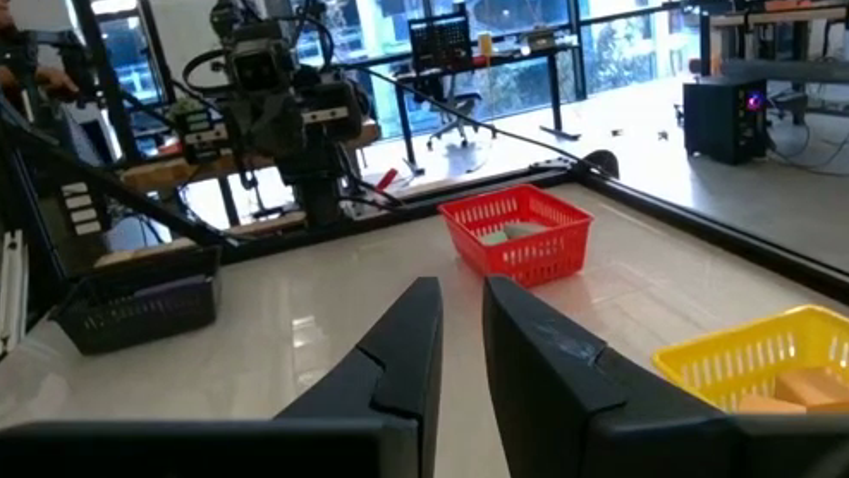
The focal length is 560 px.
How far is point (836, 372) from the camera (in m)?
0.301
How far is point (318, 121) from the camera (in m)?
0.608
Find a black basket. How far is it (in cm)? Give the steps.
Location: (145, 300)
Opposite edges: (60, 321), (216, 282)
Size in pixels = √((216 − 60)² + (321 − 282)²) = 161 px
True size ≈ 14.5 cm
Depth = focal length × true size ÷ size in pixels = 560 × 14.5 ÷ 161 = 50.4 cm
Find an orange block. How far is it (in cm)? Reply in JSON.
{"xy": [810, 387], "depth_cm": 29.2}
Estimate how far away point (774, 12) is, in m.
3.078
